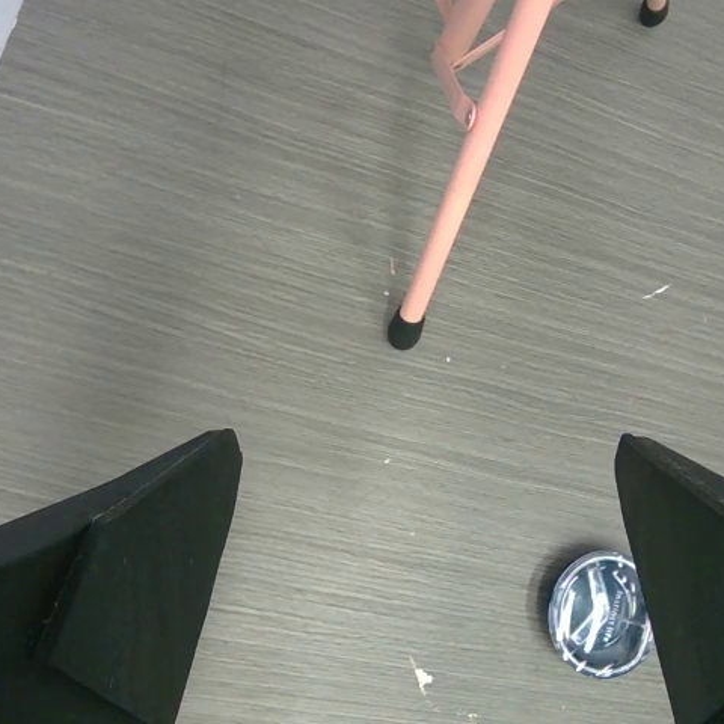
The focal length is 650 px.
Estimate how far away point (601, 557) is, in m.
0.408
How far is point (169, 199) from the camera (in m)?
0.377
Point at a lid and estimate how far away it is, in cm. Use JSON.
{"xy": [599, 622], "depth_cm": 40.3}
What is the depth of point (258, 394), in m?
0.376
